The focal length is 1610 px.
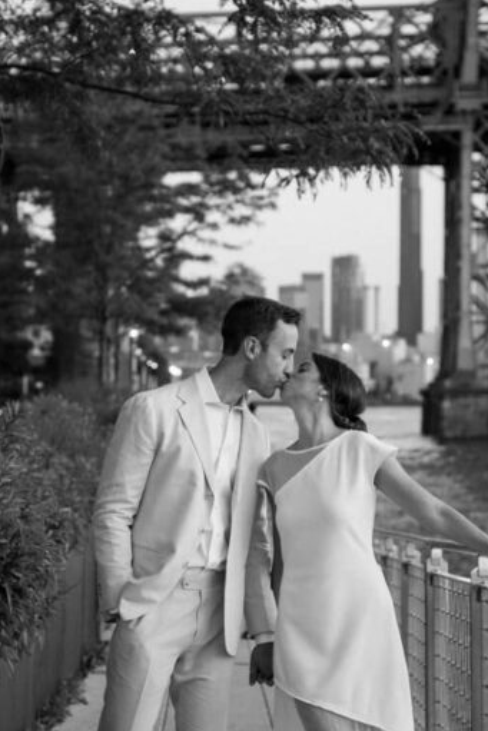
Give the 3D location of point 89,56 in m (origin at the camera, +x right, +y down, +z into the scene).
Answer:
(-1.23, -2.46, 12.82)

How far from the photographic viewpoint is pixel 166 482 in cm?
504

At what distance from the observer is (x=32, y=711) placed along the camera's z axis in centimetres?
847

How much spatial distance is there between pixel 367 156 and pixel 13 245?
32.7 metres

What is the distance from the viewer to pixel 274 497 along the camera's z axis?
5067mm

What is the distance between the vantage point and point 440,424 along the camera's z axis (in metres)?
78.1

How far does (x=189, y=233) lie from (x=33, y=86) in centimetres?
3106

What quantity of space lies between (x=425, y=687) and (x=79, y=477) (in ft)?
16.1

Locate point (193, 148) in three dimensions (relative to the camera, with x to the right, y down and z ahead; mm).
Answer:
(-1770, -7686, 56813)

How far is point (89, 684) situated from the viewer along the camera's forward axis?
1106 centimetres

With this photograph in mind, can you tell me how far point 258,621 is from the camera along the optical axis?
202 inches

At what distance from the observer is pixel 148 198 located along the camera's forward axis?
40.1 meters

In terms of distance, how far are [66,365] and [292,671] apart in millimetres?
39917

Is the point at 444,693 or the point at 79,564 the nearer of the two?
the point at 444,693

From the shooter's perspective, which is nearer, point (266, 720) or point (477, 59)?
point (266, 720)

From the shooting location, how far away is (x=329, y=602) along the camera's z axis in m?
4.88

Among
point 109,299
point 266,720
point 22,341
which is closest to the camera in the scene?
point 266,720

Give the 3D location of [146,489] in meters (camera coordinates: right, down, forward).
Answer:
(-0.31, 0.39, 5.08)

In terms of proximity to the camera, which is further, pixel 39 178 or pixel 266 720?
pixel 39 178

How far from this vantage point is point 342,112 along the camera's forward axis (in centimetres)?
1246

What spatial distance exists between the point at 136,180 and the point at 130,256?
6.84ft

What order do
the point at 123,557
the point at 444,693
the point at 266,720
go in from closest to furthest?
1. the point at 123,557
2. the point at 444,693
3. the point at 266,720

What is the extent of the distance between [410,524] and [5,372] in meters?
29.4
